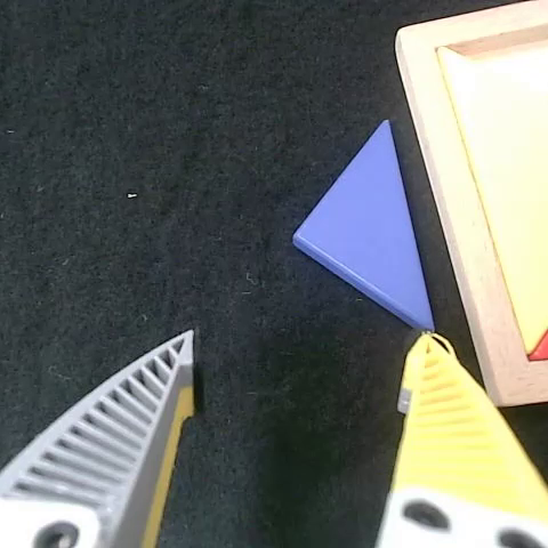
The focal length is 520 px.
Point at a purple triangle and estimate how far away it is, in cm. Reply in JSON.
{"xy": [369, 228], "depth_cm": 15.1}
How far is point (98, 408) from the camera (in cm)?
10.4
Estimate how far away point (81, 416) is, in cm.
9.9
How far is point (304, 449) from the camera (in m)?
0.14
